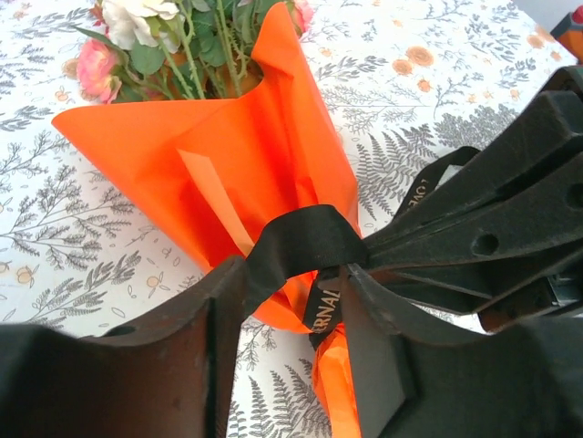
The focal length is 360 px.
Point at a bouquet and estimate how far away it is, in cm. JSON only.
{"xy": [185, 67], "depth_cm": 33.6}
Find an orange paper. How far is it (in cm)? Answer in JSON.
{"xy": [162, 164], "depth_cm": 26.7}
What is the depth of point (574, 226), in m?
0.104
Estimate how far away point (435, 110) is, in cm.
44.9
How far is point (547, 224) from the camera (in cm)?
11.1
